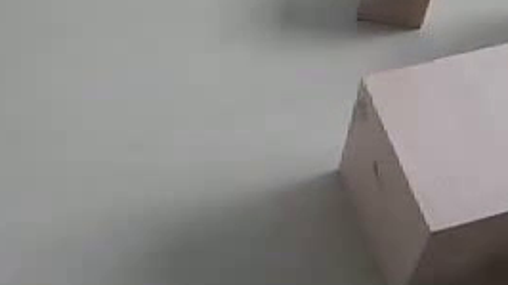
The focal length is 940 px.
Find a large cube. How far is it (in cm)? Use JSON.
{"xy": [463, 173], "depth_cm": 39.0}
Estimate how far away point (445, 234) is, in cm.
38.3
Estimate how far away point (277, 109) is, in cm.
49.6
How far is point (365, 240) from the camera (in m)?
0.461
